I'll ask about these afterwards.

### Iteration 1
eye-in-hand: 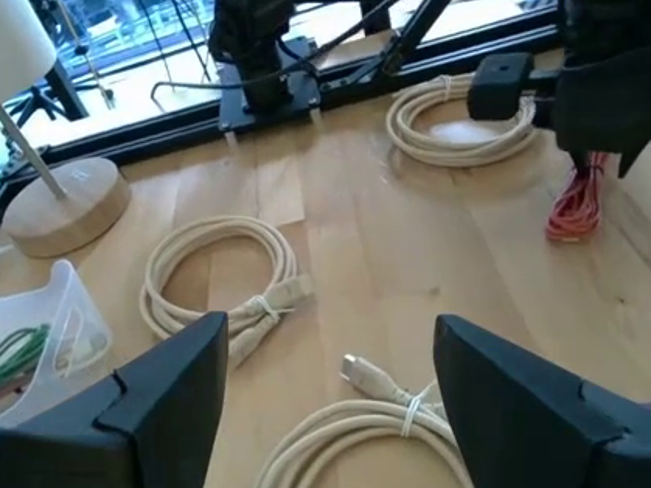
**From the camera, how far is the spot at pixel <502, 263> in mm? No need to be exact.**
397 millimetres.

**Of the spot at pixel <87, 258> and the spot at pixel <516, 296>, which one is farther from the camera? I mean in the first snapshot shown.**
The spot at pixel <87, 258>.


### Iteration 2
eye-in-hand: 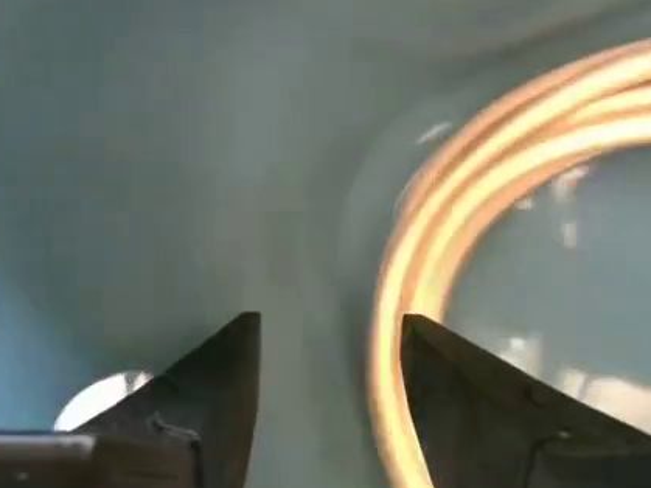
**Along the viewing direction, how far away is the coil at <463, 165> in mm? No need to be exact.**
123 millimetres.

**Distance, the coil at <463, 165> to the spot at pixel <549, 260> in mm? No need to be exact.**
32 millimetres.


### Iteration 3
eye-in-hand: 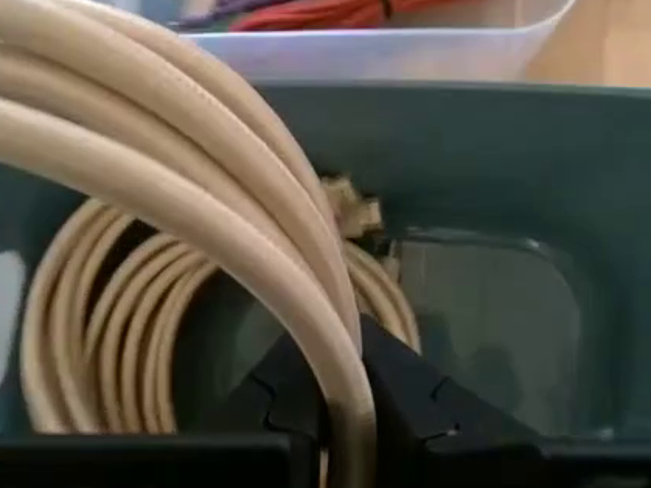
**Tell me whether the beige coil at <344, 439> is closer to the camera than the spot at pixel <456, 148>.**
Yes.


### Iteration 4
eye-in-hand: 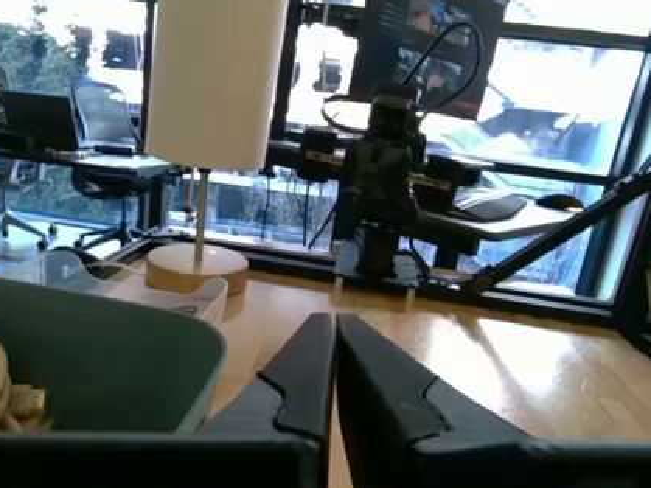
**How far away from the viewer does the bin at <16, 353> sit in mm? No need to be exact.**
319 millimetres.

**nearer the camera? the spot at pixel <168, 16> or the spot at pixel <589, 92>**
The spot at pixel <168, 16>.

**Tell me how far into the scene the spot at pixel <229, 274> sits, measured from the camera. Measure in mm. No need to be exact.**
660 millimetres.

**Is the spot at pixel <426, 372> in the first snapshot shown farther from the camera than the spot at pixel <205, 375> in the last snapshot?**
Yes.

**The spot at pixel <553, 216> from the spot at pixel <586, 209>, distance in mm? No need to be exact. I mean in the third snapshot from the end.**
7 millimetres.

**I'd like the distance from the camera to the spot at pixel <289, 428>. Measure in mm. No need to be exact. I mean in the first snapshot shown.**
332 millimetres.

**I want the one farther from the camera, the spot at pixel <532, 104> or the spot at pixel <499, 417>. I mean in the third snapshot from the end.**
The spot at pixel <532, 104>.

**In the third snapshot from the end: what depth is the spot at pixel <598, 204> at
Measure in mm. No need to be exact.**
122 millimetres.

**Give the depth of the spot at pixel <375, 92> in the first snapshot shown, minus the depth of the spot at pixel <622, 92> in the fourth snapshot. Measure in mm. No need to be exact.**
-2842 millimetres.

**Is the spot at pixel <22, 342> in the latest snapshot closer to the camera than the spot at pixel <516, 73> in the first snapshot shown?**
Yes.

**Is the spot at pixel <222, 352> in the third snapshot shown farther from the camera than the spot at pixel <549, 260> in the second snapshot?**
Yes.

